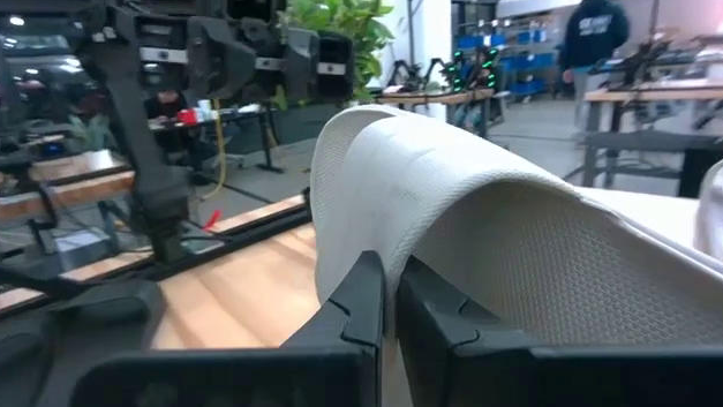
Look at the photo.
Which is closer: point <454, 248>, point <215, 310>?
Point <454, 248>
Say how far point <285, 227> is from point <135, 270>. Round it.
0.28 metres
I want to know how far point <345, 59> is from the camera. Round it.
0.36 metres
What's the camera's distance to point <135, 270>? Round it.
0.64 metres
